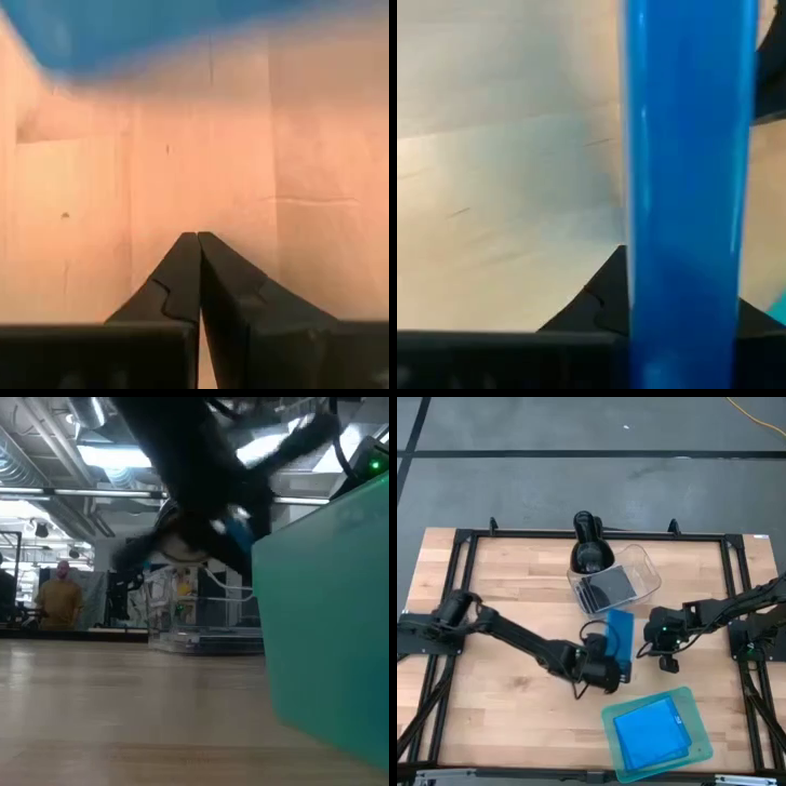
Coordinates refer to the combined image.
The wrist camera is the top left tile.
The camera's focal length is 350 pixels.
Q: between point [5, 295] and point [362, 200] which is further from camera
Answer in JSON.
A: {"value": "point [5, 295]"}
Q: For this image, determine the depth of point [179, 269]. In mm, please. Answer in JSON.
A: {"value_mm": 78}
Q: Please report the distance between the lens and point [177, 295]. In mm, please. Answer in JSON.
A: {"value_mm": 67}
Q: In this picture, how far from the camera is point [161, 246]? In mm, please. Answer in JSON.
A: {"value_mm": 111}
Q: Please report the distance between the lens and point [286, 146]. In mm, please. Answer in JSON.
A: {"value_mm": 106}
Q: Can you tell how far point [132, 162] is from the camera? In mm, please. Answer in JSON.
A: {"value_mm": 116}
